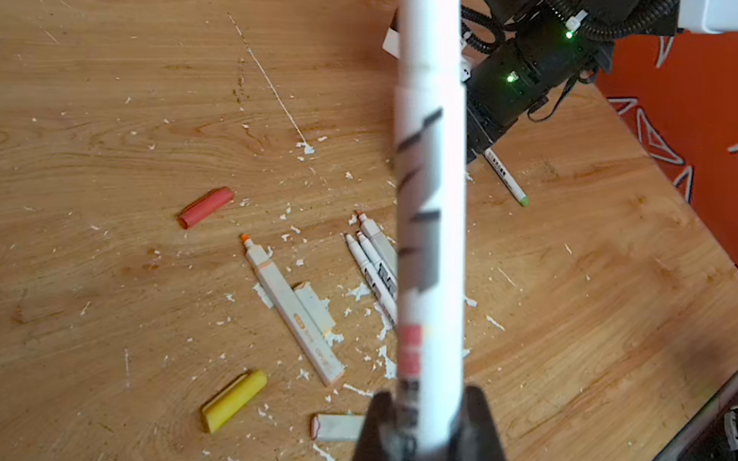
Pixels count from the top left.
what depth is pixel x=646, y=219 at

Around 652 mm.

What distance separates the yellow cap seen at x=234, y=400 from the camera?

Around 353 mm.

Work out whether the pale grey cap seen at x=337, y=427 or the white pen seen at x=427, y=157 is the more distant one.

The pale grey cap.

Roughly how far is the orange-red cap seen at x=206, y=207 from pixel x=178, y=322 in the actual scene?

Around 79 mm.

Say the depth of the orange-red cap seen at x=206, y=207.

Around 405 mm.

